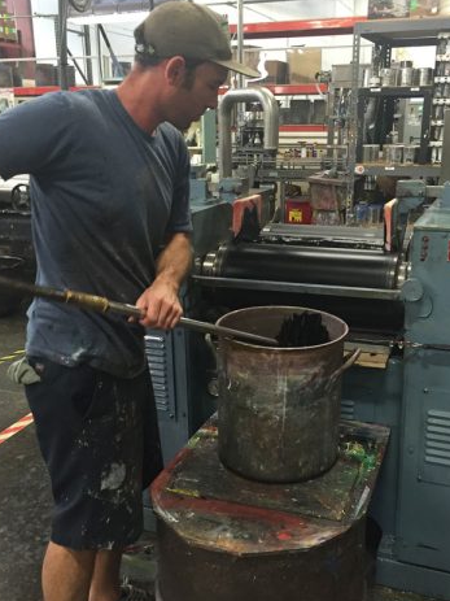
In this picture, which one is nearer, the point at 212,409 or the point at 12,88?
the point at 212,409

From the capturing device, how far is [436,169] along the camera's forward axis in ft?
13.1

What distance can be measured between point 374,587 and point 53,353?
1.16 metres

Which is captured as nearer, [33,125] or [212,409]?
[33,125]

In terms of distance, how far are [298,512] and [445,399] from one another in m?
0.54

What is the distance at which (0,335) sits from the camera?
4.08 m

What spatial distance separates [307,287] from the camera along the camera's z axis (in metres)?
1.67

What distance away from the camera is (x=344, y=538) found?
1255 millimetres

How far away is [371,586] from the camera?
1760 mm

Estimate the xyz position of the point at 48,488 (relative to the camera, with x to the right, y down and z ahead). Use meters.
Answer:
(-0.65, 0.69, 2.32)

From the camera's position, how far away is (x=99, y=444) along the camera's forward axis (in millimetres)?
1296

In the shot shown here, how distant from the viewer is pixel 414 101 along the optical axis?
25.2 ft

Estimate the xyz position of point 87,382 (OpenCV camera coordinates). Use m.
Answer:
(-0.28, 0.16, 1.27)

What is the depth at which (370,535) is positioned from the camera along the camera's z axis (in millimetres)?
1810

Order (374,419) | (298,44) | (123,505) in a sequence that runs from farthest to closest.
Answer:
(298,44) > (374,419) > (123,505)

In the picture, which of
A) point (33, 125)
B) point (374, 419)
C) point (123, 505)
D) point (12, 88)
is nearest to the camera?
point (33, 125)

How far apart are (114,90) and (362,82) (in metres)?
4.37

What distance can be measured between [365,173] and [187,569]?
3.45m

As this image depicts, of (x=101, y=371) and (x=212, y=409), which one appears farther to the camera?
(x=212, y=409)

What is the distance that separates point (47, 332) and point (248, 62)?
5782mm

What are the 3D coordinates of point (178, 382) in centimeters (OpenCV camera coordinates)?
(-14, 24, 185)

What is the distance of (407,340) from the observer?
1577mm

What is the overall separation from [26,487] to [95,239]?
143 centimetres
